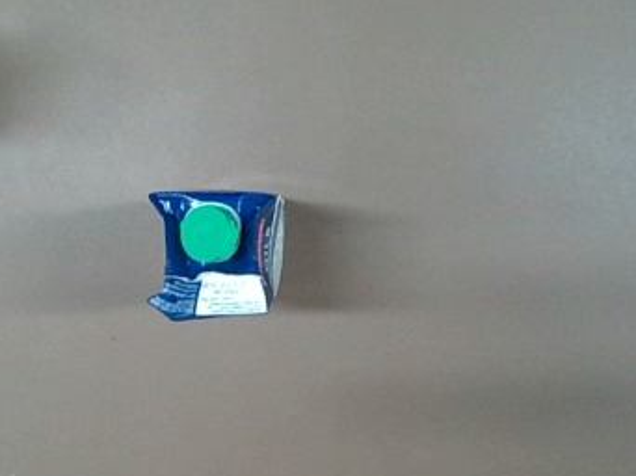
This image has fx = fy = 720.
Looking at the picture, what's the actual width of the green cap near (211,227)? Give it in cm. Digits only.

3.2

